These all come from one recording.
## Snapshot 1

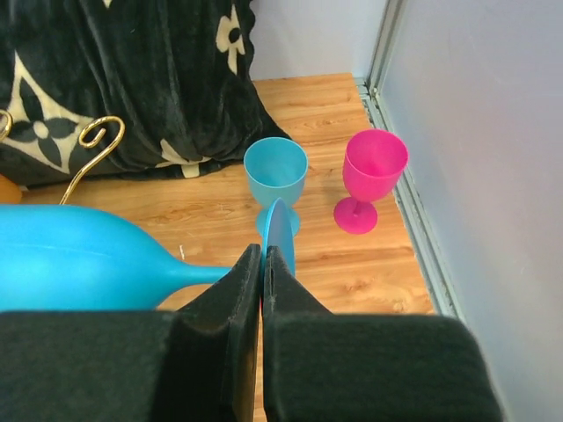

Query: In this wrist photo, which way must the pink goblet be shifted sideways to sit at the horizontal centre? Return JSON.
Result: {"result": "left"}
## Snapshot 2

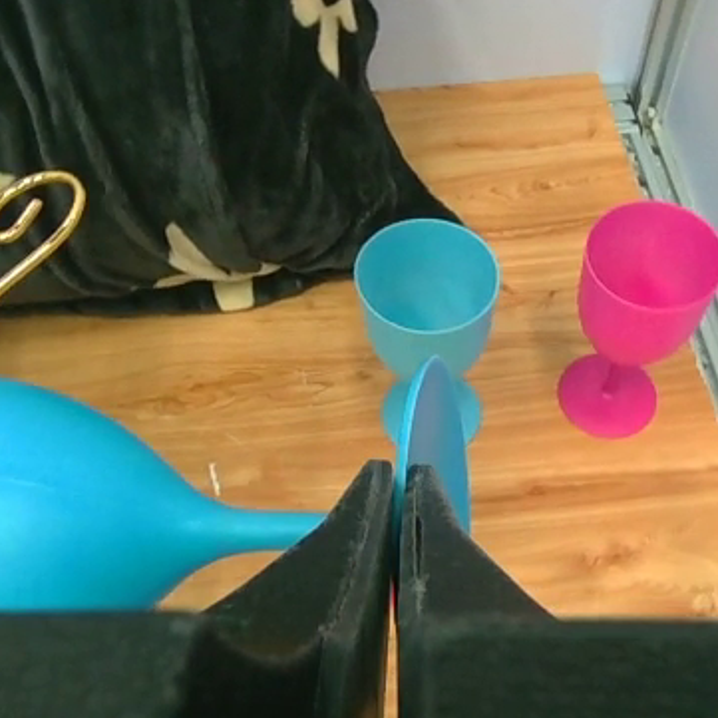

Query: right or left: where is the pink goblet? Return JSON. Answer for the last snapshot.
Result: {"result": "right"}
